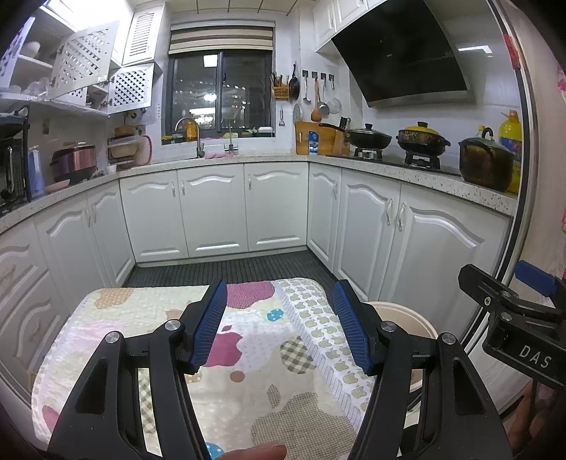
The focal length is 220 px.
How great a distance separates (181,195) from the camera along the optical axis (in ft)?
4.434

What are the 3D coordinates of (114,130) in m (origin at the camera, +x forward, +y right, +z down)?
(1.322, -1.428, -0.874)

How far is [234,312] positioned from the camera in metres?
0.385

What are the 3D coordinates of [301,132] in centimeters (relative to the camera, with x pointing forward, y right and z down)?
(161.5, 17.3, -79.0)

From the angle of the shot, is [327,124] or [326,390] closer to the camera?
[326,390]

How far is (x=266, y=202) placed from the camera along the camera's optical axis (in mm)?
1534

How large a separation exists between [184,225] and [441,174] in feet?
4.908

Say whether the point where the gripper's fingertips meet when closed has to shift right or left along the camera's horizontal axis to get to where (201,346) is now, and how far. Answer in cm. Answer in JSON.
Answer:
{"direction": "left", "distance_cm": 3.1}

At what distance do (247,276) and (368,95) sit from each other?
1.570 meters

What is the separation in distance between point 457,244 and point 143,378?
0.786 meters

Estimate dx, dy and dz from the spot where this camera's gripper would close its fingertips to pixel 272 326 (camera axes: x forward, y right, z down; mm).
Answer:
(223, -13, 129)

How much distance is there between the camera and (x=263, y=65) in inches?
69.36

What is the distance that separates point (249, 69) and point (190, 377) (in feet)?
7.824

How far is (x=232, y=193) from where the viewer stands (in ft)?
4.752

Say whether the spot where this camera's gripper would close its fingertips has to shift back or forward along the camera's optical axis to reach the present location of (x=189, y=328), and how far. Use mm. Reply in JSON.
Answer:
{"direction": "back", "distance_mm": 56}

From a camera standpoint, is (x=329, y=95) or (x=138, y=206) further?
(x=329, y=95)

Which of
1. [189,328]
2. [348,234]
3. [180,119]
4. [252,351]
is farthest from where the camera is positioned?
[180,119]

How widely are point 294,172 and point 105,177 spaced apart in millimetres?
1274

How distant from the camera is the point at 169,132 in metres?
1.702

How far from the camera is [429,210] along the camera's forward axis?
58.6cm

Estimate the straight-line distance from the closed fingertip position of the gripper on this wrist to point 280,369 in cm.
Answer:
21.4

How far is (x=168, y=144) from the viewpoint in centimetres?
167.6

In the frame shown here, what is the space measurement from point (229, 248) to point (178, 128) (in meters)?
1.217

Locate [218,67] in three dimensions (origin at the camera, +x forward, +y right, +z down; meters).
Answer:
(1.643, -0.607, -1.619)

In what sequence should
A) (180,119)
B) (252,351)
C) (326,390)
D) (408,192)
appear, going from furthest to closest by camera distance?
(180,119) → (408,192) → (252,351) → (326,390)

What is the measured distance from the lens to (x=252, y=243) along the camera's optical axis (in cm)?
162.5

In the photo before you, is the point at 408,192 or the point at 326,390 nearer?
the point at 326,390
